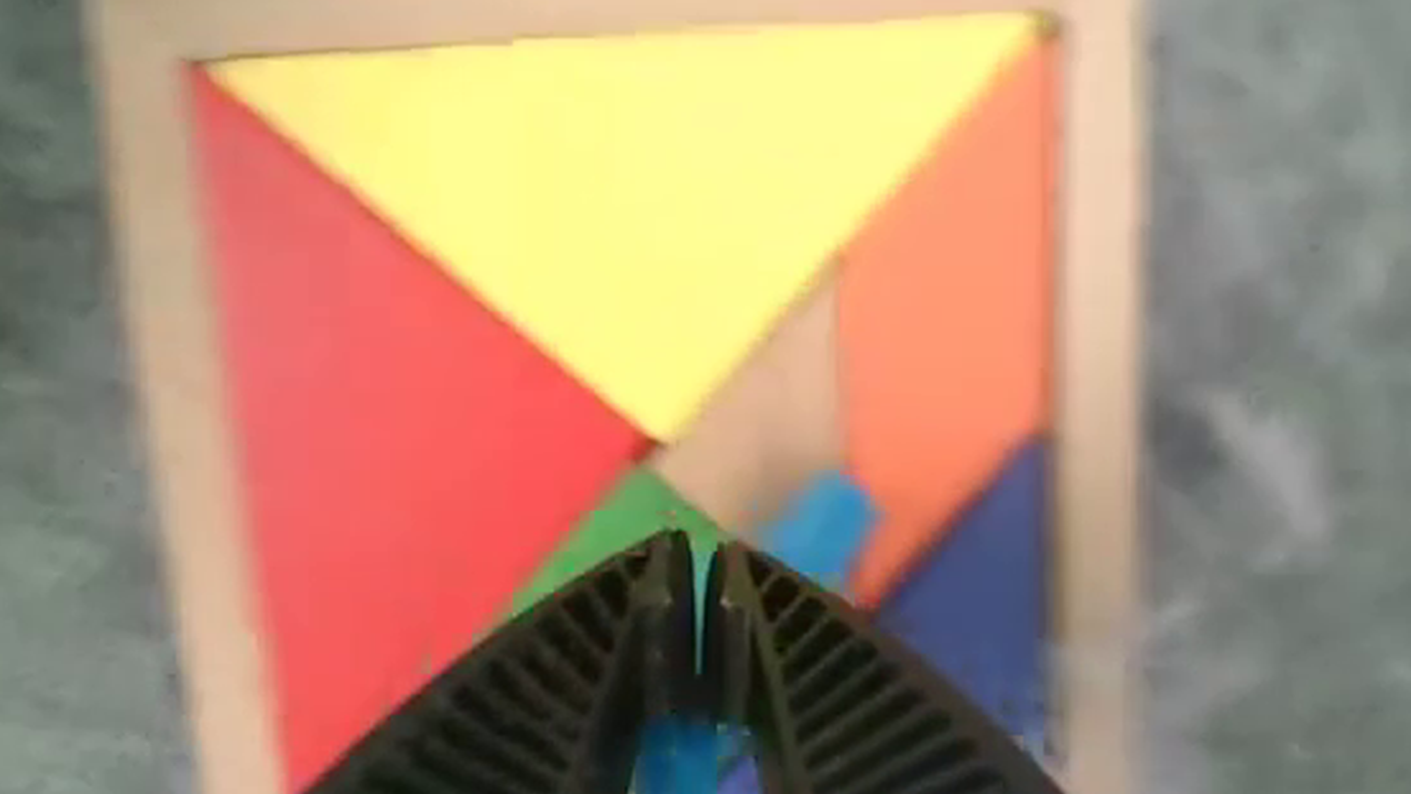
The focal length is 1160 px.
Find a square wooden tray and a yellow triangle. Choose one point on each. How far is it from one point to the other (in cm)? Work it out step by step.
Square wooden tray: at (1095, 287), depth ≈ 15.3 cm
Yellow triangle: at (634, 187), depth ≈ 14.5 cm
Gap in the image plane ≈ 6.1 cm
Depth gap = 15.3 − 14.5 = 0.8 cm
Distance = √(gap in the image plane² + depth gap²) = √(6.1² + 0.8²) = 6.2 cm
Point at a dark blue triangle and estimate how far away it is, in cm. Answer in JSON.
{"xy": [975, 593], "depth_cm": 16.0}
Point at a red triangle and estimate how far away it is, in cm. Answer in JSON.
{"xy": [378, 440], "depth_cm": 14.7}
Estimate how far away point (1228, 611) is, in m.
0.17
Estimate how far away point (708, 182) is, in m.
0.14
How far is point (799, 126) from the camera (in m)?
0.14
